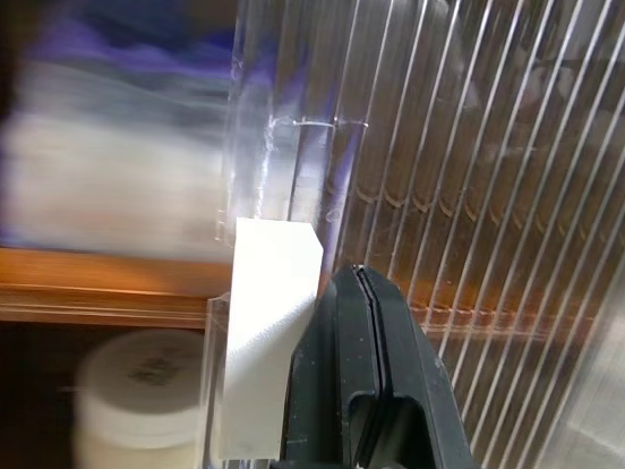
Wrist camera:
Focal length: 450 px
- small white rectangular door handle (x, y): column 265, row 332
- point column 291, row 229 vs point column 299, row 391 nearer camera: point column 299, row 391
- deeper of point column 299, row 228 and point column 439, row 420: point column 299, row 228
